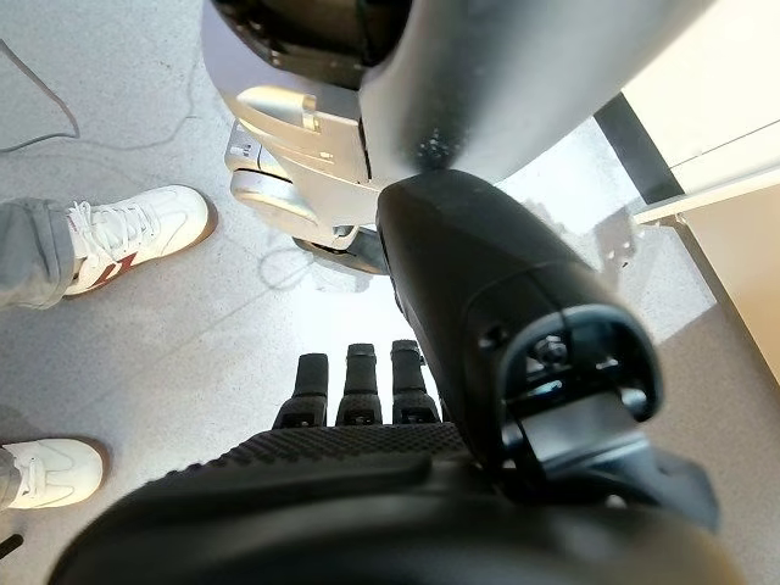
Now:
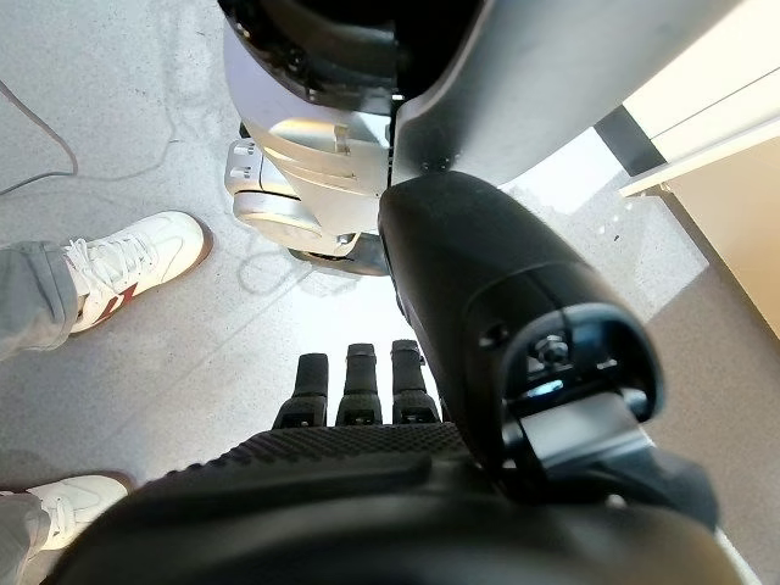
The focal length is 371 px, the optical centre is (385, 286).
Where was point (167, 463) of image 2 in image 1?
[145, 437]
